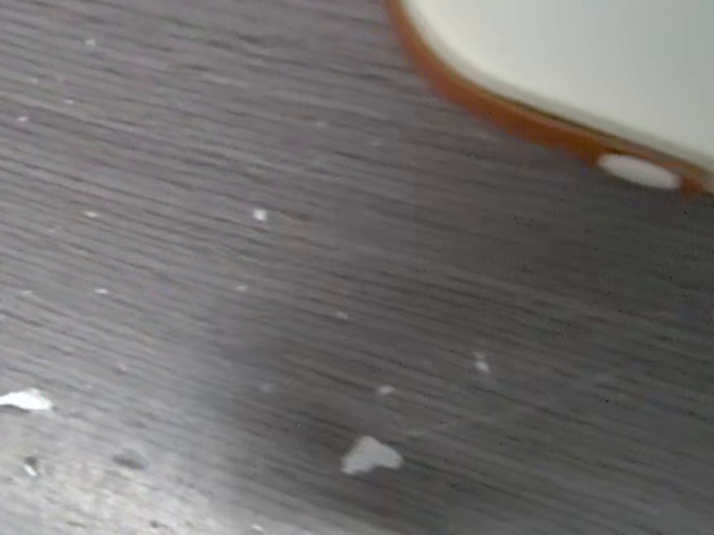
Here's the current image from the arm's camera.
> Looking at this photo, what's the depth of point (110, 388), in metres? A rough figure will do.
0.14
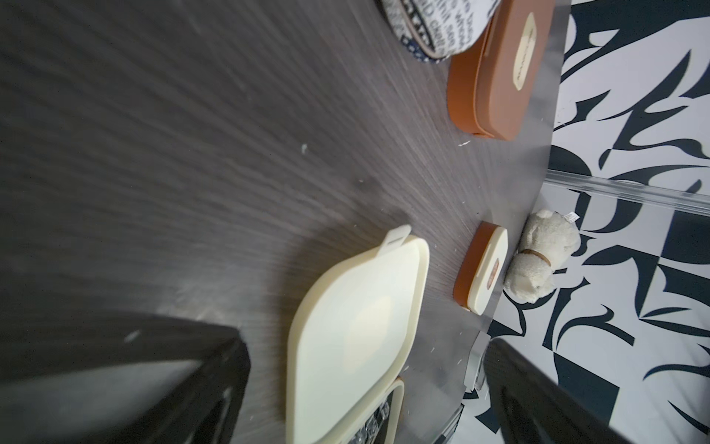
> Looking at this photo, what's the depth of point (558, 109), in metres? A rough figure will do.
0.59
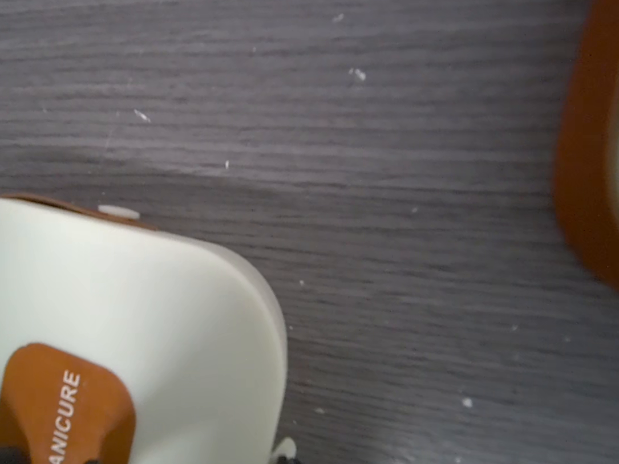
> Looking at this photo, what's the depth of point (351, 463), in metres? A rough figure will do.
0.11
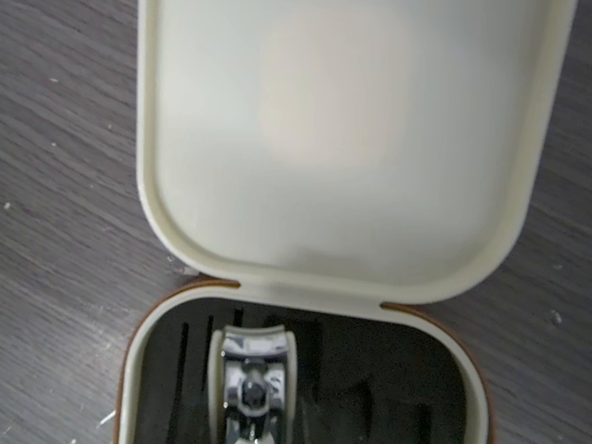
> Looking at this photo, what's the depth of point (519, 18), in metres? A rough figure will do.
0.10
